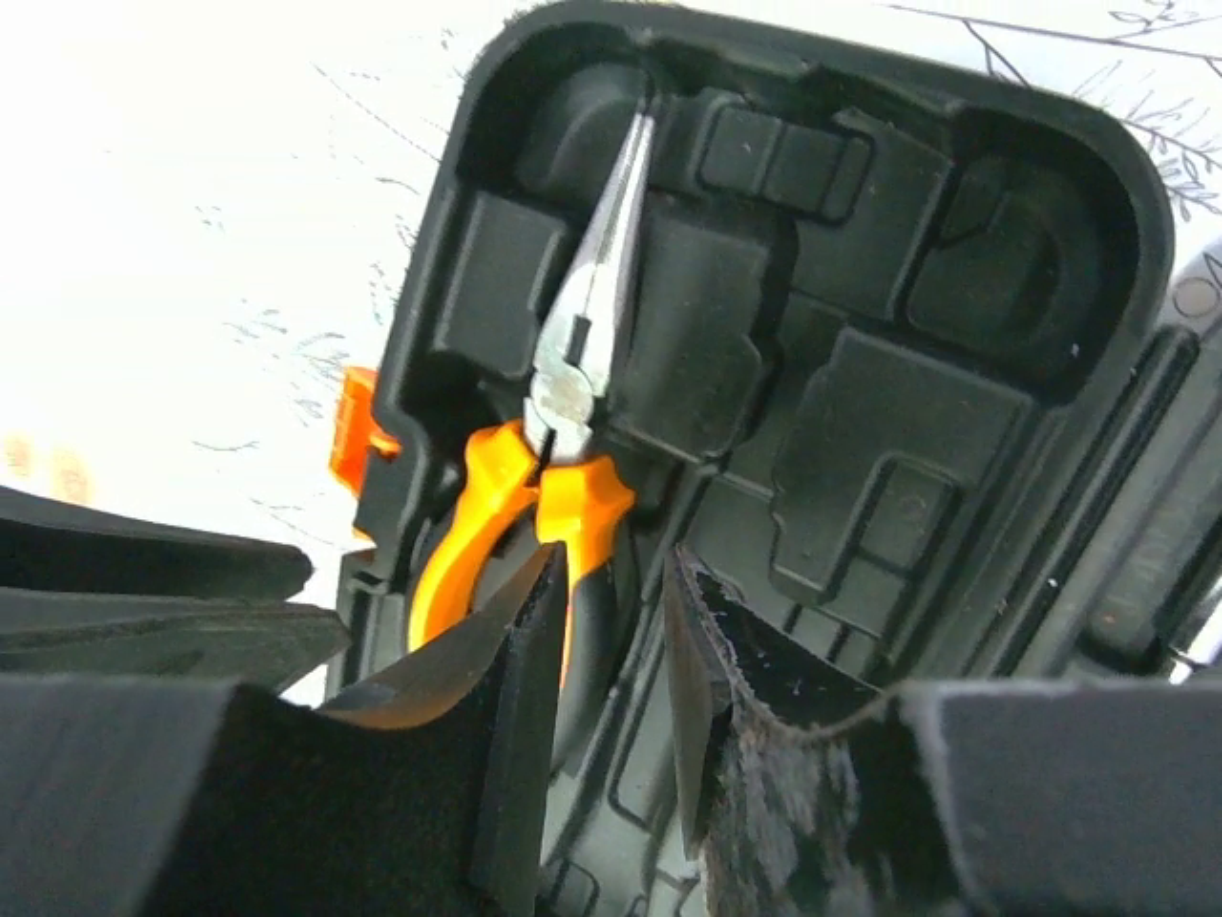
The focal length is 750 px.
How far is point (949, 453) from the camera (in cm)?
14.1
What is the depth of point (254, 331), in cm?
25.1
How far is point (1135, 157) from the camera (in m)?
0.12
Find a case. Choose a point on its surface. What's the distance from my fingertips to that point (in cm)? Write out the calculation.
Where the fingertips would meet: pixel (614, 560), depth ≈ 14.9 cm
Case: pixel (902, 373), depth ≈ 14.2 cm
Forward = object depth - fingertip depth = 14.2 - 14.9 = -0.7 cm
Right of the fingertips ≈ 5.5 cm
Down from the fingertips ≈ -3.6 cm
Distance = √(forward² + right² + down²) = √((-0.7)² + 5.5² + (-3.6)²) = 6.6 cm
